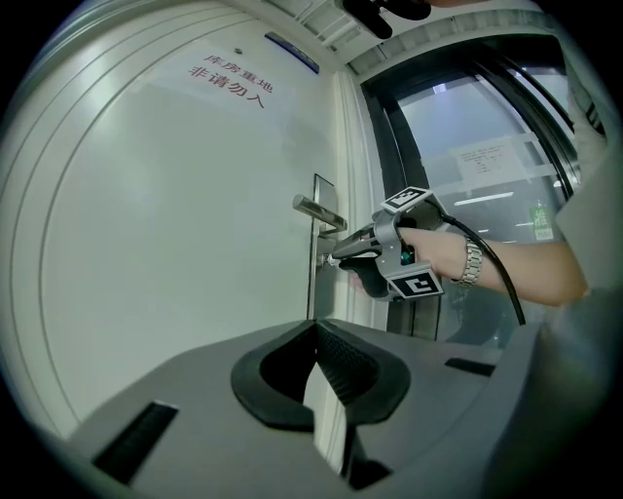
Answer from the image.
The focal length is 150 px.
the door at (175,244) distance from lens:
14 centimetres.
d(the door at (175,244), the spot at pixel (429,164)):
94 centimetres.
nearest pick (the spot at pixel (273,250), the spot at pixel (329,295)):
The spot at pixel (273,250).
